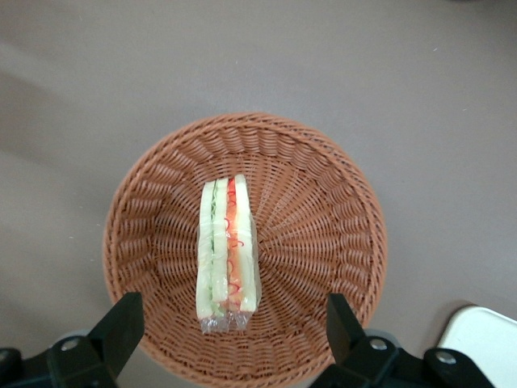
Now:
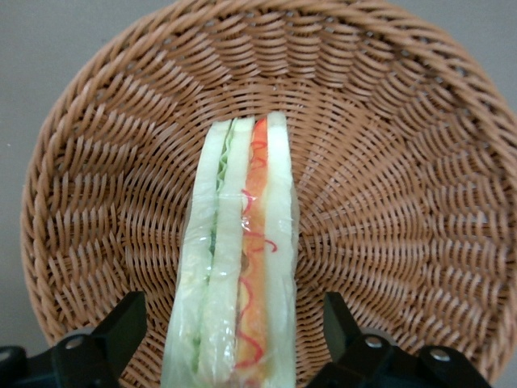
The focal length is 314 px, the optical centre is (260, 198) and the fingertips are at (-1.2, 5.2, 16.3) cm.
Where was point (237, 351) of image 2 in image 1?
[229, 289]
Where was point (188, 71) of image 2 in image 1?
[189, 157]
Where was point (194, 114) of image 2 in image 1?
[193, 178]
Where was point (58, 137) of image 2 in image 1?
[124, 201]
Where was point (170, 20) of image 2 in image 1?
[180, 136]
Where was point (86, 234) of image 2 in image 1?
[136, 255]
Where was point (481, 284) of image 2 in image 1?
[363, 256]
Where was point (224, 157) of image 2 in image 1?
[214, 202]
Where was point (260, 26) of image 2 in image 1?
[225, 133]
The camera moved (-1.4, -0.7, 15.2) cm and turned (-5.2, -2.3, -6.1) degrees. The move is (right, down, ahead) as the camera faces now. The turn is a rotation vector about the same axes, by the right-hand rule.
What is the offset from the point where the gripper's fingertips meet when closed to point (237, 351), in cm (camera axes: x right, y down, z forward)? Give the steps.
Match in image 1: (229, 289)
Lens distortion: small
Corrected for the turn = (229, 289) rotated by (5.2, 2.3, 6.1) degrees = (234, 256)
Shift in y = 256 − 351 = -95 px
Pixels from centre = 256 − 198 = 58 px
Depth = (focal length × move down − pixels from centre × move ahead) ÷ shift = (314 × (-0.7) − 58 × 15.2) ÷ (-95) = (-219.8 − 881.6) ÷ (-95) = -1101.4 ÷ (-95) = 11.6 cm
Right of the camera = (x − centre x) × depth ÷ focal length = (237 − 260) × 11.6 ÷ 314 = -0.8 cm
Down from the camera = (y − centre y) × depth ÷ focal length = (351 − 198) × 11.6 ÷ 314 = 5.7 cm
Offset = (right, down, depth) − fingertips = (-0.8, 5.7, 11.6) − (-1.2, 5.2, 16.3) = (0.4, 0.5, -4.7) cm
If I closed now, would that point be between the fingertips? maybe
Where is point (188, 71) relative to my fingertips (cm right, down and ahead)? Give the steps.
Match in image 1: (189, 157)
Lens distortion: small
Corrected for the turn = (189, 157) rotated by (5.2, 2.3, 6.1) degrees = (207, 121)
Shift in y = 121 − 71 = 50 px
Pixels from centre = 121 − 198 = -77 px
Depth = (focal length × move down − pixels from centre × move ahead) ÷ shift = (314 × (-0.7) − (-77) × 15.2) ÷ 50 = (-219.8 − (-1170.4)) ÷ 50 = 950.6 ÷ 50 = 19.0 cm
Right of the camera = (x − centre x) × depth ÷ focal length = (188 − 260) × 19.0 ÷ 314 = -4.4 cm
Down from the camera = (y − centre y) × depth ÷ focal length = (71 − 198) × 19.0 ÷ 314 = -7.7 cm
Offset = (right, down, depth) − fingertips = (-4.4, -7.7, 19.0) − (-1.2, 5.2, 16.3) = (-3.2, -12.9, 2.7) cm
If I closed now, would that point be between the fingertips? no
